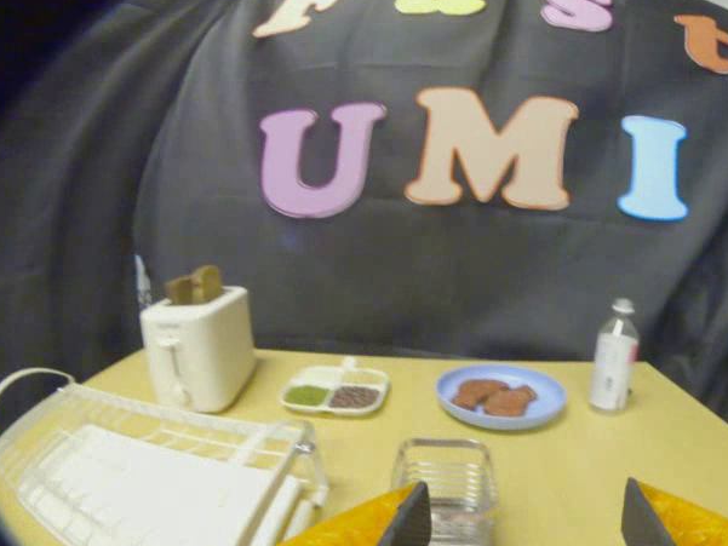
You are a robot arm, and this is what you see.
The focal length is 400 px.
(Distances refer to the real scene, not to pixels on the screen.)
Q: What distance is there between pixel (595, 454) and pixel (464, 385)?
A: 10.1 inches
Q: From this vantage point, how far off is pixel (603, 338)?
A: 19.7 inches
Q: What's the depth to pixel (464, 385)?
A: 23.9 inches
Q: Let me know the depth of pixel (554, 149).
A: 30.3 inches
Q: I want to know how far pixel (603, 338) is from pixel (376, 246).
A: 20.9 inches
